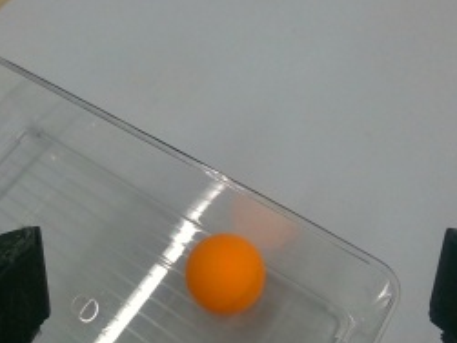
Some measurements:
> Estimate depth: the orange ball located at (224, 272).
roughly 19.0 centimeters
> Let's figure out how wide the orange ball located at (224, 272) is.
roughly 3.9 centimeters
